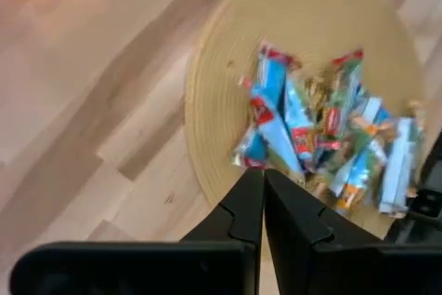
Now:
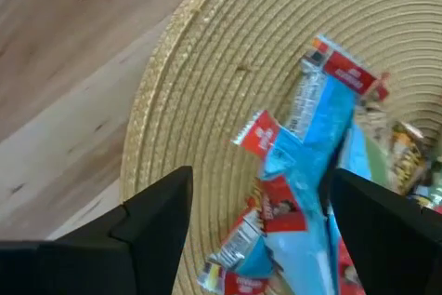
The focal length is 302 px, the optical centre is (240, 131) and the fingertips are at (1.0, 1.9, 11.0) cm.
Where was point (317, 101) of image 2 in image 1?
[267, 71]
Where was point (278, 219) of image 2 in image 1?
[261, 117]
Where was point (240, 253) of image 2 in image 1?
[247, 145]
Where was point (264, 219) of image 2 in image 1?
[255, 120]
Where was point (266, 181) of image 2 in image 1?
[252, 99]
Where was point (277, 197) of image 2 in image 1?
[259, 105]
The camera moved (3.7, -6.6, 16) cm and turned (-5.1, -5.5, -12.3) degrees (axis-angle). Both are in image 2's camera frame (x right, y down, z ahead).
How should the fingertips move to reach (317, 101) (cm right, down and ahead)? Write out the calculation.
In image 1: (267, 71)
Lens distortion: small
With the camera's turn undone = (267, 71) rotated by (5.1, 5.5, 12.3) degrees = (313, 52)
Shift in y = 52 - 101 = -49 px
Pixels from centre = 52 - 131 = -79 px
Depth = (focal length × move down - pixels from centre × move ahead) / shift = (302 × (-6.6) - (-79) × 16) / (-49) = (-1993.2 - (-1264)) / (-49) = -729.2 / (-49) = 14.9 cm
Right of the camera = (x - centre x) × depth / focal length = (317 - 240) × 14.9 / 302 = 3.8 cm
Down from the camera = (y - centre y) × depth / focal length = (101 - 131) × 14.9 / 302 = -1.5 cm
From the fingertips = (right, down, depth) - fingertips = (3.8, -1.5, 14.9) - (1.0, 1.9, 11.0) = (2.8, -3.4, 3.9) cm
Between the fingers? no
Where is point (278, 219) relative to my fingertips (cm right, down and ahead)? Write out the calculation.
In image 1: (261, 117)
Lens distortion: small
With the camera's turn undone = (261, 117) rotated by (5.1, 5.5, 12.3) degrees = (296, 98)
Shift in y = 98 - 219 = -121 px
Pixels from centre = 98 - 131 = -33 px
Depth = (focal length × move down - pixels from centre × move ahead) / shift = (302 × (-6.6) - (-33) × 16) / (-121) = (-1993.2 - (-528)) / (-121) = -1465.2 / (-121) = 12.1 cm
Right of the camera = (x - centre x) × depth / focal length = (278 - 240) × 12.1 / 302 = 1.5 cm
Down from the camera = (y - centre y) × depth / focal length = (219 - 131) × 12.1 / 302 = 3.5 cm
From the fingertips = (right, down, depth) - fingertips = (1.5, 3.5, 12.1) - (1.0, 1.9, 11.0) = (0.5, 1.6, 1.1) cm
Between the fingers? no
